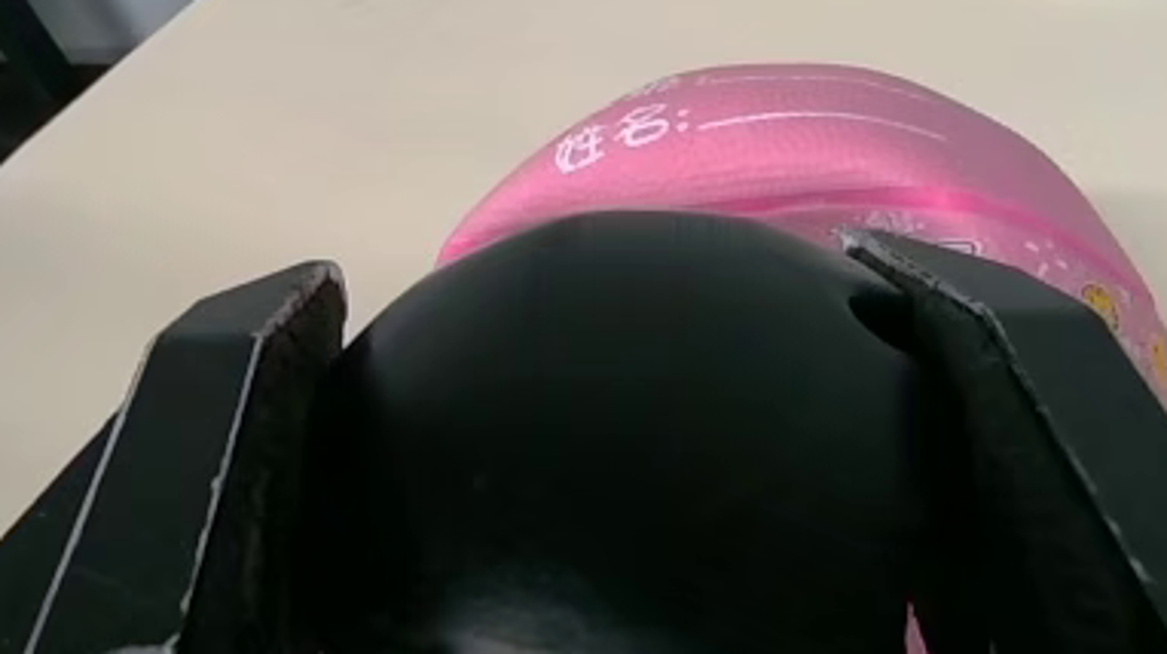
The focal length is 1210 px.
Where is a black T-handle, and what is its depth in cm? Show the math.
Pixel: (612, 469)
Edges: (314, 473), (925, 539)
Apparent span = √((925 − 314)² + (539 − 473)²) = 615 px
Real span ≈ 3.9 cm
Distance = focal length × real span / apparent span = 1210 × 3.9 / 615 = 7.7 cm
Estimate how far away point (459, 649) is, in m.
0.068
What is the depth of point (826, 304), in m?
0.081
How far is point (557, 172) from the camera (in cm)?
28.4
